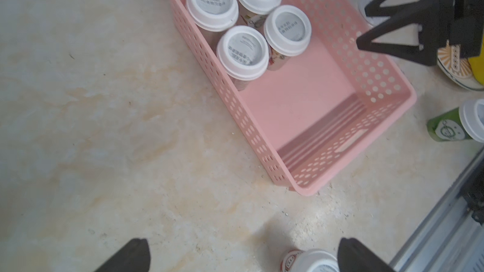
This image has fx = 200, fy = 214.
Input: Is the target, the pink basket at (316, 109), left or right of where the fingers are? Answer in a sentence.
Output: The lateral correction needed for the pink basket at (316, 109) is to the right.
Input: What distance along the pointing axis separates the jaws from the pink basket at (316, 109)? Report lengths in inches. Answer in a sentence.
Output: To be level with the pink basket at (316, 109), the gripper must still advance 10.6in.
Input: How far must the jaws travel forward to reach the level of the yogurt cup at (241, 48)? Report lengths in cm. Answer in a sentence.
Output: The yogurt cup at (241, 48) lies ahead of the gripper tips, along the gripper axis, by 23.3cm.
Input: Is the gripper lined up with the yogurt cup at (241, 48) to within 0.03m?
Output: No.
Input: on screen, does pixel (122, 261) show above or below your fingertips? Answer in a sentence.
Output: Pixel (122, 261) appears below the fingertips in the photo.
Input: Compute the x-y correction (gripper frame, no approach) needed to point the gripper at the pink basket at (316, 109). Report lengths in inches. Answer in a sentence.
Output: The sideways and vertical offset from the gripper's axis to the pink basket at (316, 109) is 5.6in to the right and 2.0in down.
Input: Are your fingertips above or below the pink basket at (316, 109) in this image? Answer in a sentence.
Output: The fingertips appear below the pink basket at (316, 109) in the image.
